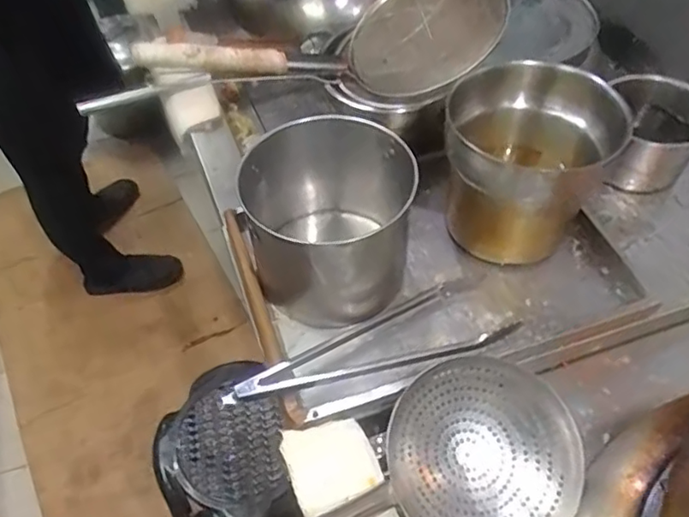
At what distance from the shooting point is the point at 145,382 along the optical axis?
163.7 cm

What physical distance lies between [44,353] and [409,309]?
4.210 feet

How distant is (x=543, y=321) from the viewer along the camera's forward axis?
87.7cm

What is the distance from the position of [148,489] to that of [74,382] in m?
0.380

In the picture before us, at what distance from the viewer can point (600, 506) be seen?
72.5cm

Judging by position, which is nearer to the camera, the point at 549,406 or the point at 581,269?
the point at 549,406

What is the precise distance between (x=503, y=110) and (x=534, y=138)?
6.1 centimetres

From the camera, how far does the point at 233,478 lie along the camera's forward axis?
1102mm

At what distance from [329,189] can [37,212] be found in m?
1.242

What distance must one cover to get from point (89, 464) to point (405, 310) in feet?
3.545

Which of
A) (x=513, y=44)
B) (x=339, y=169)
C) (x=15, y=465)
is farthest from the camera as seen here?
(x=15, y=465)

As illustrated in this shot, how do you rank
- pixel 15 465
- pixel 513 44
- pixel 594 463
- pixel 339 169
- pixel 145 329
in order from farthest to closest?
pixel 145 329 → pixel 15 465 → pixel 513 44 → pixel 339 169 → pixel 594 463

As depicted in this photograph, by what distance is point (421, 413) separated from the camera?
80.5cm

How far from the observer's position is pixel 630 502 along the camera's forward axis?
27.73 inches

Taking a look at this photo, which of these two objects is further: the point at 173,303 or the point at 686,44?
the point at 173,303

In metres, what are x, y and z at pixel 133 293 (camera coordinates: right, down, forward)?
(-0.638, 0.105, 1.820)

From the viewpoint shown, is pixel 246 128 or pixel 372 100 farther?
pixel 246 128

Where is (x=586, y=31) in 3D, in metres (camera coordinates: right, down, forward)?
(0.445, -0.419, 1.167)

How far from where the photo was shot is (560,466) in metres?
0.781

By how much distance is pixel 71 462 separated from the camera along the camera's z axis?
1532 mm

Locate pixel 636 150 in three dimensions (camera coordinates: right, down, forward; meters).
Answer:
(0.453, -0.169, 0.992)

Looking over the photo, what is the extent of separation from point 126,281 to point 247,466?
90.5 centimetres

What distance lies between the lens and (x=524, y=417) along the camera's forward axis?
818mm
